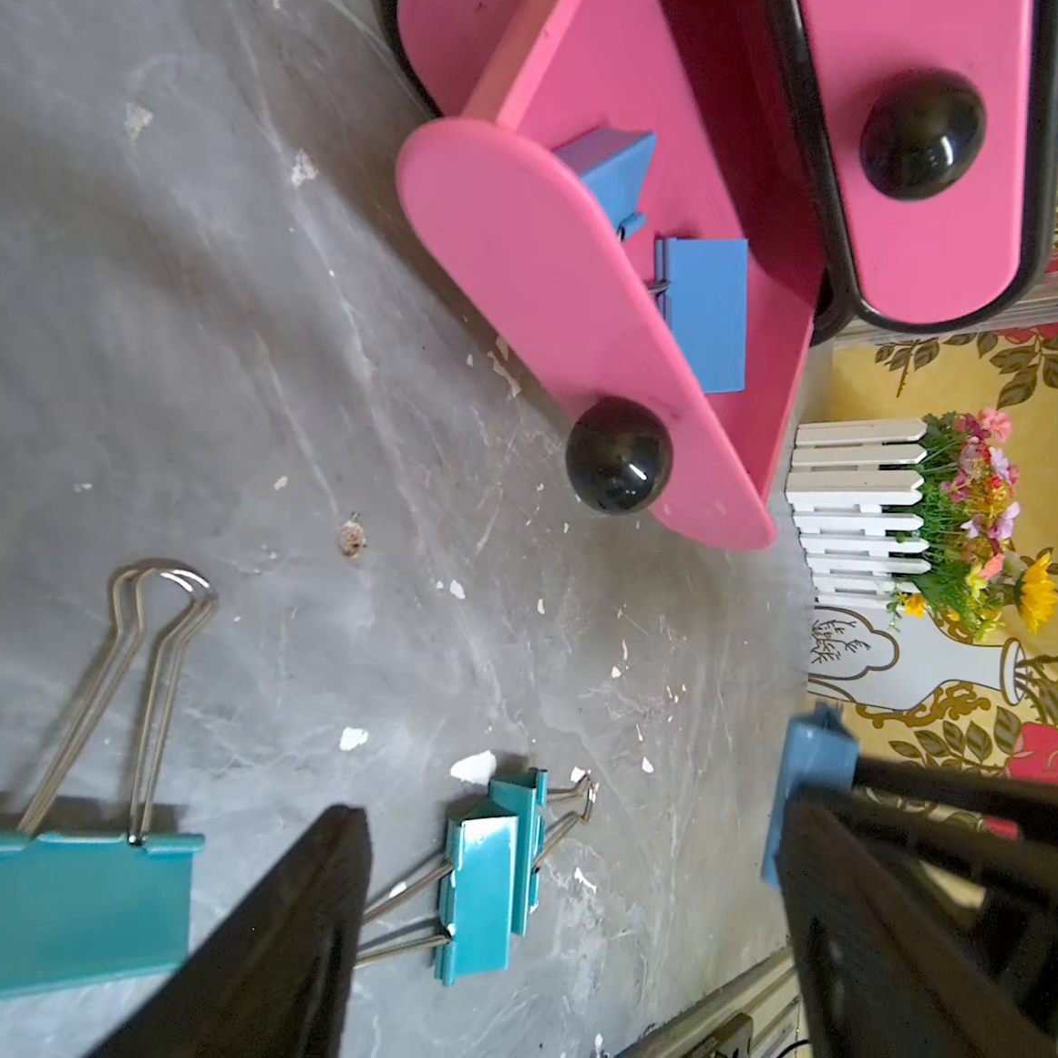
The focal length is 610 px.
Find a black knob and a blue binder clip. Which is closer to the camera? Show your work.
Black knob: pixel (921, 140), depth ≈ 16.4 cm
Blue binder clip: pixel (28, 911), depth ≈ 11.7 cm
Depths: 11.7 < 16.4
Answer: blue binder clip
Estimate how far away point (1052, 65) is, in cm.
15.8
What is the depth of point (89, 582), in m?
0.137
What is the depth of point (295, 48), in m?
0.178
